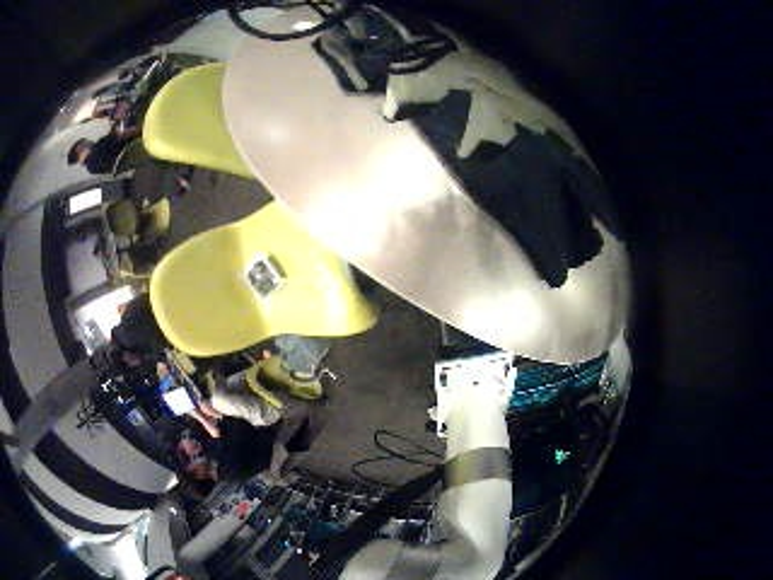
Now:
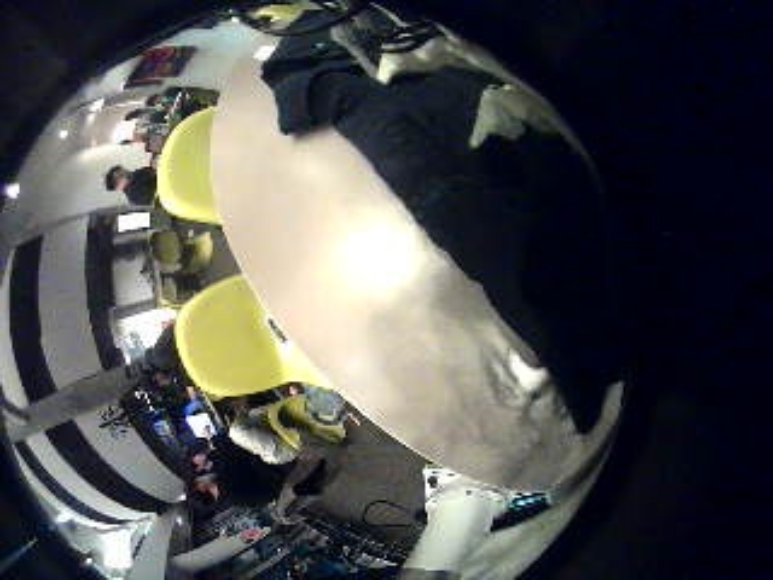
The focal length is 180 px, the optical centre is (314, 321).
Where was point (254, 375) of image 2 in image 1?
[237, 332]
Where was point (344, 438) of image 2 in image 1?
[322, 395]
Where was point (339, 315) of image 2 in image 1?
[386, 212]
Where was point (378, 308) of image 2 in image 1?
[418, 205]
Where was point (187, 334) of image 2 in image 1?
[164, 296]
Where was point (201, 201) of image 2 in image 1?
[194, 144]
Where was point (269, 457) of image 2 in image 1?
[256, 420]
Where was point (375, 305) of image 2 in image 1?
[416, 203]
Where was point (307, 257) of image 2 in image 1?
[358, 170]
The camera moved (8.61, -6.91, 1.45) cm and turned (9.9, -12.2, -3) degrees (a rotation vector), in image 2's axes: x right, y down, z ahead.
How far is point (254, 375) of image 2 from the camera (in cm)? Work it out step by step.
In image 1: (237, 332)
Lens distortion: small
Without the rotation = (237, 332) rotated by (-9.9, 12.2, 3) degrees = (277, 359)
Shift in x = 277 − 254 = 23 px
Pixels from centre = 277 − 314 = -37 px
Depth = (focal length × move right − pixels from centre × move ahead) / shift = (180 × 8.61 − (-37) × 1.45) / 23 = (1549.8 − (-53.65)) / 23 = 1603.45 / 23 = 69.7 cm
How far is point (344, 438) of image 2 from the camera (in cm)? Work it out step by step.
In image 1: (322, 395)
Lens distortion: too large to triangulate
Depth by eye ≈ 138.5 cm
